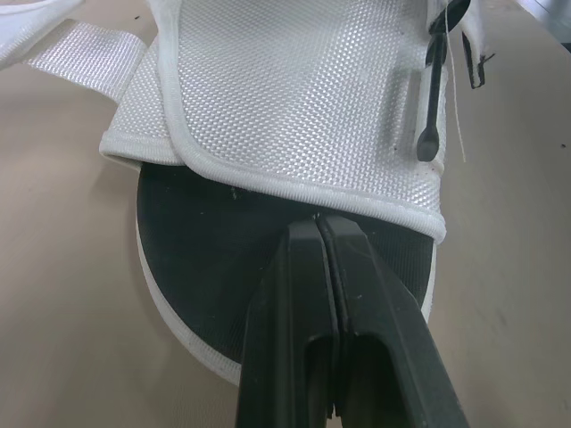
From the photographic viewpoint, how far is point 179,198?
0.108 m

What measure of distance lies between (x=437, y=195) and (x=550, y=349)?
0.051m

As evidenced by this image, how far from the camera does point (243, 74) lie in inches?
4.55

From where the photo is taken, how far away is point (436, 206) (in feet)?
0.333

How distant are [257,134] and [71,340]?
0.080 m

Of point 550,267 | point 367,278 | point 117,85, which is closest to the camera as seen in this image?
point 367,278

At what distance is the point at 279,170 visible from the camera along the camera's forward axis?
100 millimetres

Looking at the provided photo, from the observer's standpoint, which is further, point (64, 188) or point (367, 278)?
point (64, 188)

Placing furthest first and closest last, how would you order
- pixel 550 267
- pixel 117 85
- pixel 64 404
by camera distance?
pixel 117 85
pixel 550 267
pixel 64 404

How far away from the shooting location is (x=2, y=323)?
103 millimetres

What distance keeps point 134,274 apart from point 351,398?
80 mm

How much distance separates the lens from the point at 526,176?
5.31 inches

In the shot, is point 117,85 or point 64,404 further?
point 117,85

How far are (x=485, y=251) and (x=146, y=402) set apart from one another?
0.109 metres

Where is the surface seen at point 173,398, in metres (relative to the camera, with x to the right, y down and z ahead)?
(-0.028, 0.046, 0.087)

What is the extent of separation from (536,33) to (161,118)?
9.34 inches

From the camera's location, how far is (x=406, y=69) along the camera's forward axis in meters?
0.114

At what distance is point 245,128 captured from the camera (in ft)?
0.348

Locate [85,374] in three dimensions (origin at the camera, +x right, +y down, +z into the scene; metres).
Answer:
(-0.054, 0.043, 0.093)

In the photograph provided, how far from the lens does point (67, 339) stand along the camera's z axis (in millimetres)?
99

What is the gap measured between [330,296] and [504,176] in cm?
11.2

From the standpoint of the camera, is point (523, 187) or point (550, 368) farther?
point (523, 187)

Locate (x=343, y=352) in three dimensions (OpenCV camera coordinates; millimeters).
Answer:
(9, 23, 57)
